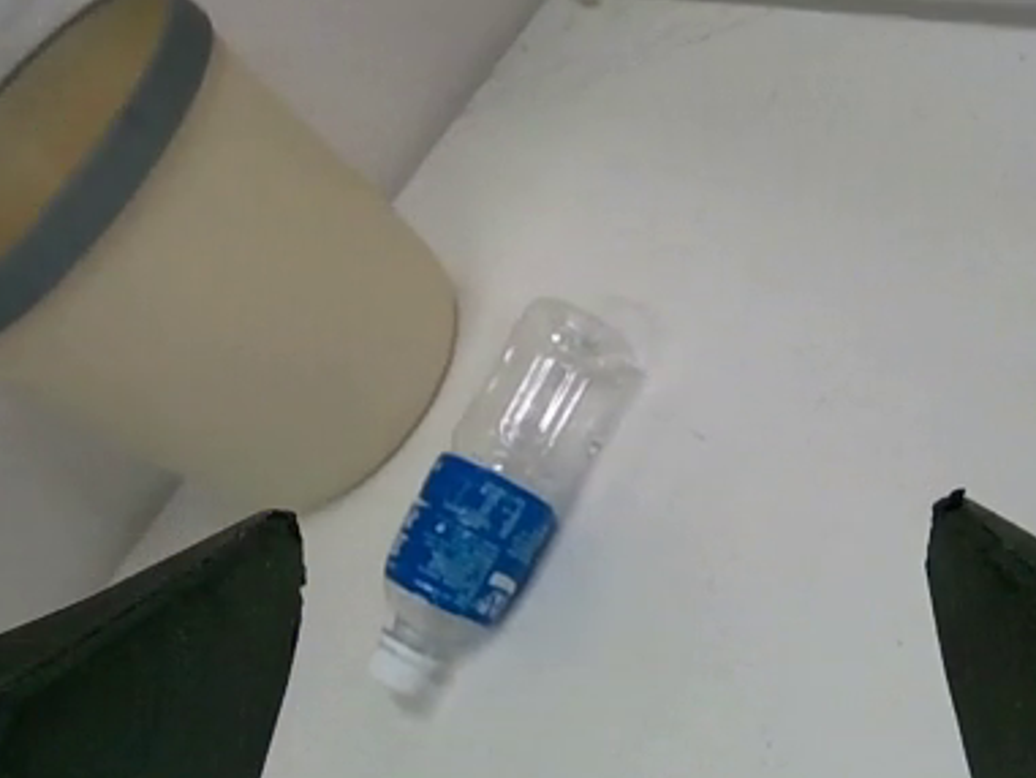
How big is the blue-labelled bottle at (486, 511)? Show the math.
Real size ≈ 21.0 cm
Edges: (386, 687), (598, 319)
Size in pixels = √((598 - 386)² + (687 - 319)²) = 425 px
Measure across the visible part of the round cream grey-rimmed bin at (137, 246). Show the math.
Real size ≈ 20.1 cm
Edges: (54, 410), (321, 143)
Size in pixels = √((321 - 54)² + (410 - 143)²) = 378 px
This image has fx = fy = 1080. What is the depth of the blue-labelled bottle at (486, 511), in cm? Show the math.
Distance = focal length × real size / size in pixels = 1080 × 21.0 / 425 = 53.4 cm
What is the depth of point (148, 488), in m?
0.795
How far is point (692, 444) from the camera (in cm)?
53.5
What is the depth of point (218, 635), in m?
0.120
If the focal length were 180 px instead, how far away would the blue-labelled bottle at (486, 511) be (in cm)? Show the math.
Distance = focal length × real size / size in pixels = 180 × 21.0 / 425 = 8.9 cm
